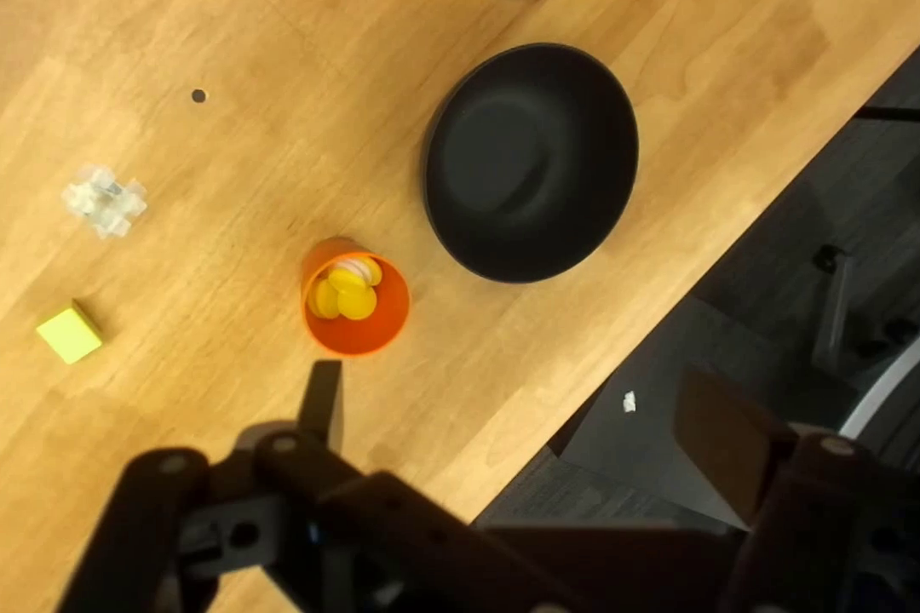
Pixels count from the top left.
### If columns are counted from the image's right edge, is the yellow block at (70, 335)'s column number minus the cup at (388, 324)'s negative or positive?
positive

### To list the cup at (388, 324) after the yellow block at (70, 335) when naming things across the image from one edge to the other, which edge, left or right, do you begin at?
left

